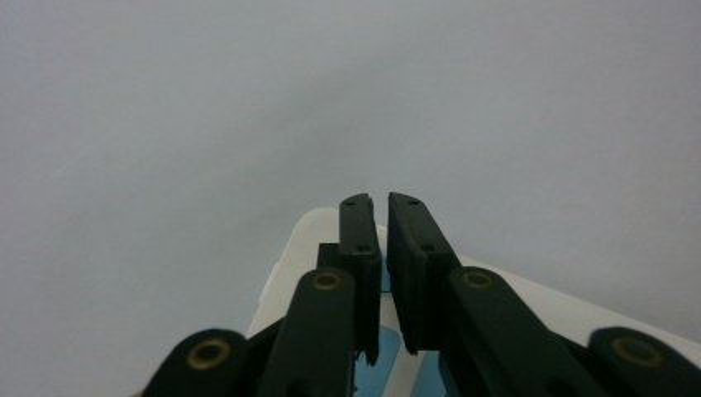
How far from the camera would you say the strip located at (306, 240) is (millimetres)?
approximately 132 mm

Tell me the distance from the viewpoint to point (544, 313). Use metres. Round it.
approximately 0.11 m

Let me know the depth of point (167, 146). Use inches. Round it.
approximately 7 in

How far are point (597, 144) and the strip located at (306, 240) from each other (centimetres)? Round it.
approximately 14 cm

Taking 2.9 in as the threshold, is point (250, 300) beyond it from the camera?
yes

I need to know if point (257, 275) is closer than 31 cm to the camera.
yes

